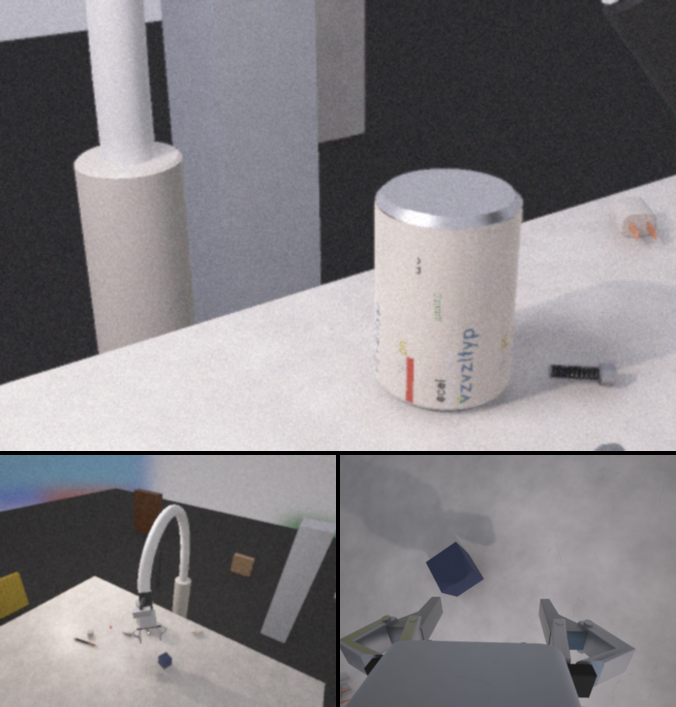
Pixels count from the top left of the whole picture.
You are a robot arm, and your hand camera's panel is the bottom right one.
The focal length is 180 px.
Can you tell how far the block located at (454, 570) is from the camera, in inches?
6.8 in from the camera.
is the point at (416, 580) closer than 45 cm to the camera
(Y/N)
Y
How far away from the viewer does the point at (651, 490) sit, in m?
Estimated at 0.199 m.
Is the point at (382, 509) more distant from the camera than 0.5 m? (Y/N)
N
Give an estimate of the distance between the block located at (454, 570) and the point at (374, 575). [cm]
Around 13.9 cm, point to point.
